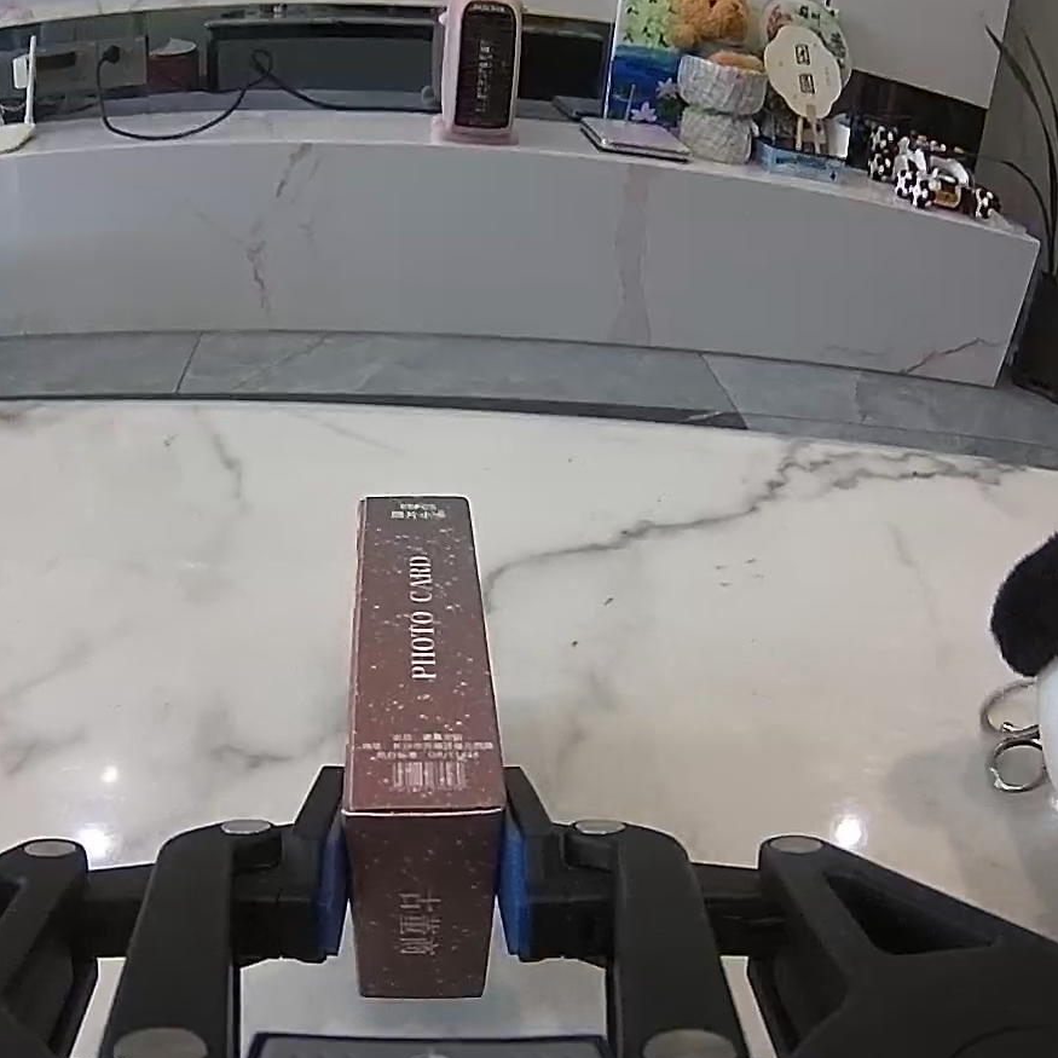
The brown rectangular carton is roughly 21 mm across.
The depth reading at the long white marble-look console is 1235 mm.
